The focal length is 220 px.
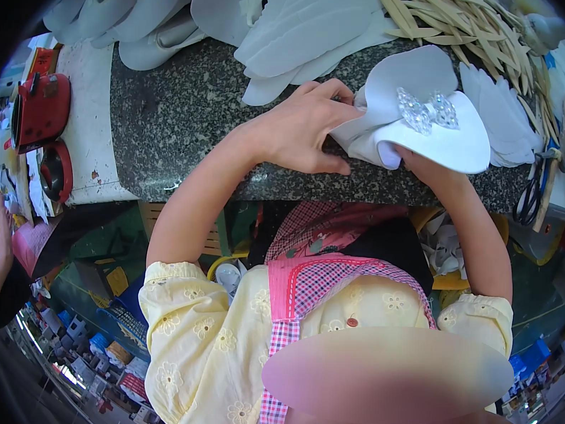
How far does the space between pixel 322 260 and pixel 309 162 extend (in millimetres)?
144

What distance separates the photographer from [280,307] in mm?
206

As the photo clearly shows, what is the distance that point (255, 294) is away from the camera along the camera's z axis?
239 mm

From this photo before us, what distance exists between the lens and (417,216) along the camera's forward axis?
0.697 meters

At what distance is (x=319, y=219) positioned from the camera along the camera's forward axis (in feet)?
1.313

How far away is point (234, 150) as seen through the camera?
0.191 metres

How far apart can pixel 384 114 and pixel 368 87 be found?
0.97 inches

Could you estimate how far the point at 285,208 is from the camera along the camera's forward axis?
1.394 feet

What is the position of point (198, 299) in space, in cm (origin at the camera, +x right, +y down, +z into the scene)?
(-9.1, 9.1, 20.9)

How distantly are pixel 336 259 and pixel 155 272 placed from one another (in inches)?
9.10

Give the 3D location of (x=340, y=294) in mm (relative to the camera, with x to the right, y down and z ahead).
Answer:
(69, 99, 243)

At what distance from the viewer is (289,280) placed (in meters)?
0.238

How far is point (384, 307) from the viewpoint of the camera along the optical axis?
0.670ft

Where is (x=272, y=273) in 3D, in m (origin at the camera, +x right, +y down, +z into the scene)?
(-0.012, 0.073, 0.252)

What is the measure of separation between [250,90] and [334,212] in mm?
272

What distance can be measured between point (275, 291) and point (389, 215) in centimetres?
28.8

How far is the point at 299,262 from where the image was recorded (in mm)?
276

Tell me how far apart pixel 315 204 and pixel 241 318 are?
0.808 feet
